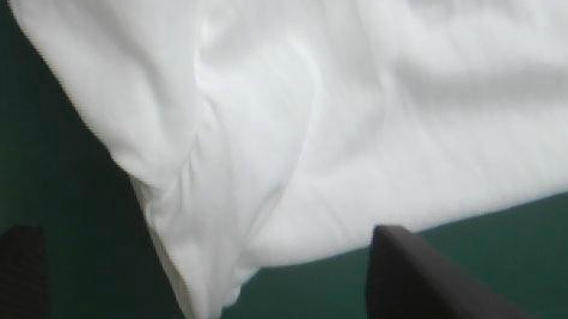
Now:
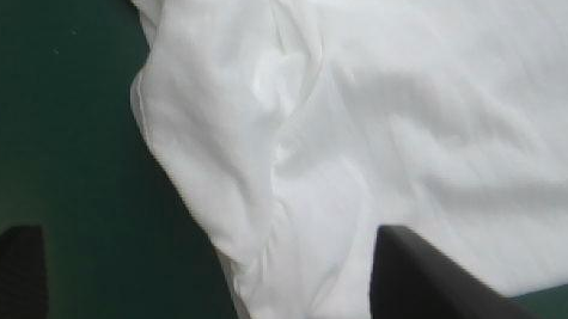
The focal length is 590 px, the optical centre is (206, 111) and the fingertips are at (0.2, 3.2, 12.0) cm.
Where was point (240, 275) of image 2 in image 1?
[154, 201]
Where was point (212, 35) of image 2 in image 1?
out of view
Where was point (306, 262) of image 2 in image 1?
[241, 180]
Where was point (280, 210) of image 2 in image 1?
[206, 112]
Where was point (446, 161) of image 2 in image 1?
[424, 41]
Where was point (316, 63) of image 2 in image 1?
out of view
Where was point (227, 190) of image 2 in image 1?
[132, 84]
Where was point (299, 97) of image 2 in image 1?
out of view
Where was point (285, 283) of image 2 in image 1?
[214, 209]
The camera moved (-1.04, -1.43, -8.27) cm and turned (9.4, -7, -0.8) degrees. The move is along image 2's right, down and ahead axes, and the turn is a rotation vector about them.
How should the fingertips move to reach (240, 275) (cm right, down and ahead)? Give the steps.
Match in image 1: (154, 201)
Lens distortion: small
Without the rotation = (154, 201) rotated by (-9.4, 7, 0.8) degrees = (224, 303)
Shift in y = 303 - 275 = 28 px
Pixels from centre = 303 - 111 = 192 px
Depth = (focal length * move down - pixels from centre * move ahead) / shift = (590 * (-1.43) - 192 * (-8.27)) / 28 = (-843.7 - (-1587.84)) / 28 = 744.14 / 28 = 26.6 cm
Right of the camera = (x - centre x) * depth / focal length = (240 - 206) * 26.6 / 590 = 1.5 cm
Down from the camera = (y - centre y) * depth / focal length = (275 - 111) * 26.6 / 590 = 7.4 cm
Offset = (right, down, depth) - fingertips = (1.5, 7.4, 26.6) - (0.2, 3.2, 12.0) = (1.3, 4.2, 14.6) cm
Would closing now pinch that exact spot? no
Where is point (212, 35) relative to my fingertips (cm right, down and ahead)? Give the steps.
Match in image 1: out of view, so can't triangulate
Depth by eye ≈ 25.8 cm
Right of the camera = (x - centre x) * depth / focal length = (212 - 206) * 25.8 / 590 = 0.3 cm
Down from the camera = (y - centre y) * depth / focal length = (35 - 111) * 25.8 / 590 = -3.3 cm
Offset = (right, down, depth) - fingertips = (0.3, -3.3, 25.8) - (0.2, 3.2, 12.0) = (0.1, -6.5, 13.8) cm
Would closing now pinch that exact spot? no
